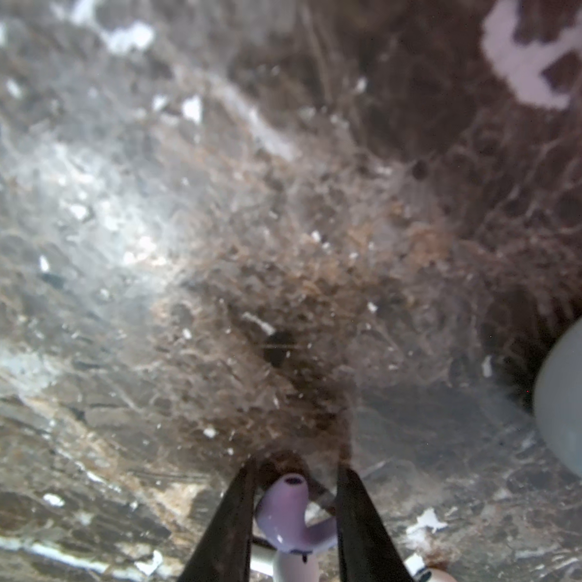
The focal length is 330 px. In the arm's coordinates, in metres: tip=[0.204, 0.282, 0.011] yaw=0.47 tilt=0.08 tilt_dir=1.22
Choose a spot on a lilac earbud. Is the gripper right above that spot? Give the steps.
Lilac earbud: pixel (288, 508)
Spot straight below the gripper: (294, 485)
Offset right in the image ≈ -0.002 m
Offset up in the image ≈ -0.002 m
Image right, in the arm's axes = (cos(yaw), sin(yaw)) = (cos(0.47), sin(0.47)) = (0.892, 0.453)
Image up, in the arm's axes = (-sin(yaw), cos(yaw)) = (-0.453, 0.892)
Move = offset right × image right + offset up × image up = -0.002 × (0.892, 0.453) + (-0.002) × (-0.453, 0.892) = (-0.001, -0.003) m
New position = tip + move = (0.204, 0.282) + (-0.001, -0.003) = (0.203, 0.279) m
Length of the move = √((-0.001)² + (-0.003)²) = 0.003 m
Lined up (within 0.02 m)? 0.003 < 0.02, so yes
